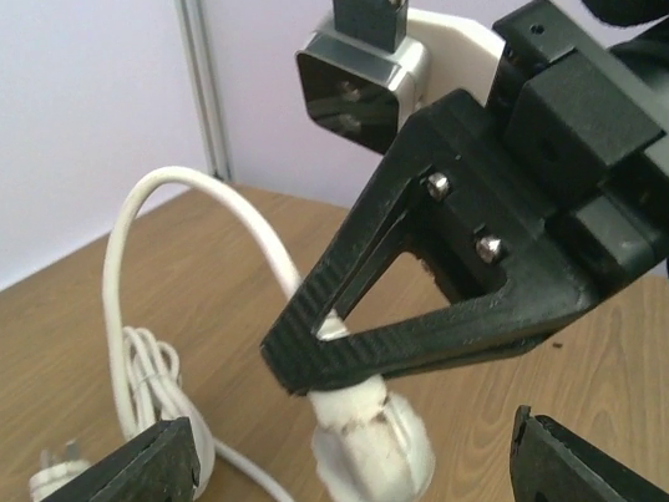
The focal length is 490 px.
- After flipping this image so top swaps with bottom, is the white plug @ (x=56, y=473) on the right or left?
- left
- Is the white plug @ (x=56, y=473) in the direction the gripper goes when it moves left in the camera image?
- yes
